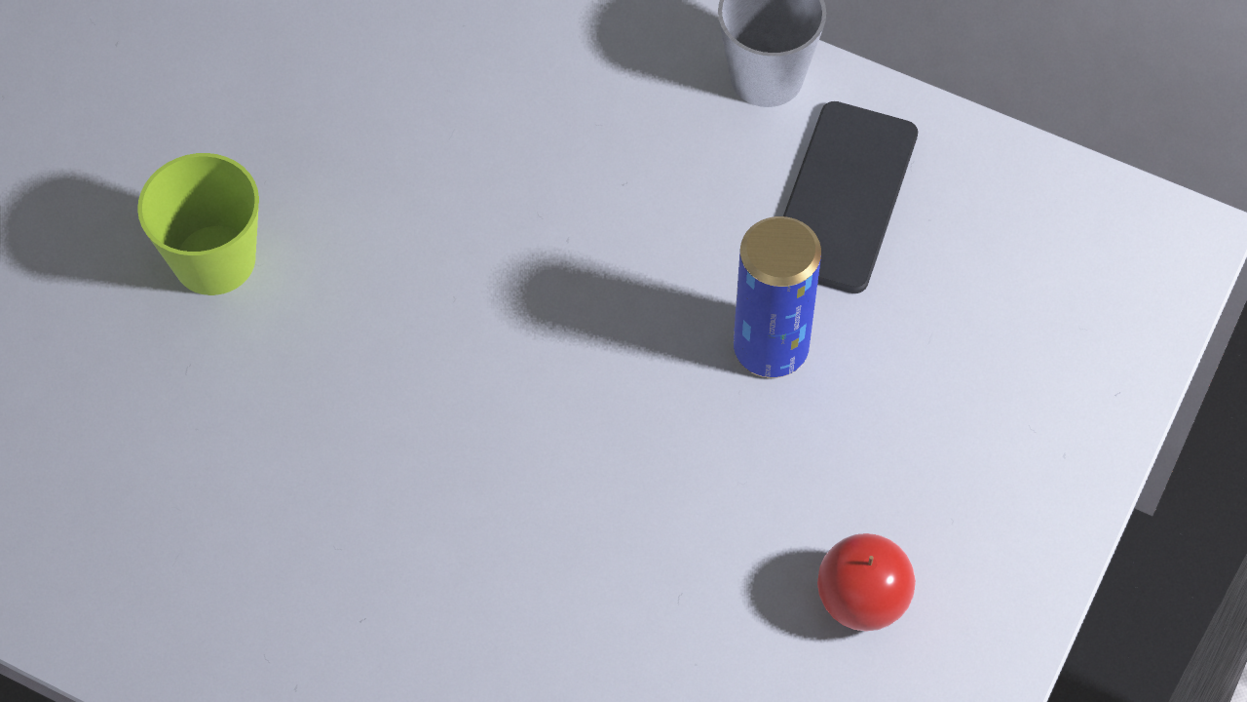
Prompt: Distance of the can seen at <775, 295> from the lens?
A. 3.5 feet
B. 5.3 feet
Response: B

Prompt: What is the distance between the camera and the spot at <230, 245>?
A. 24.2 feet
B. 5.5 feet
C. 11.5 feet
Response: B

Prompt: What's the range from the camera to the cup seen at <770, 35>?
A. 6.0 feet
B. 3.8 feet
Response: A

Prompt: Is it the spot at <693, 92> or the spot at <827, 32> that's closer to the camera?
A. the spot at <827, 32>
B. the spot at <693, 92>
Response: B

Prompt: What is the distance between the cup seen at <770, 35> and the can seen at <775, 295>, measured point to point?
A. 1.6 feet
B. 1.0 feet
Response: B

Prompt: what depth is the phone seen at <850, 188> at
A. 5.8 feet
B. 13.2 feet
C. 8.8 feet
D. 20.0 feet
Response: A

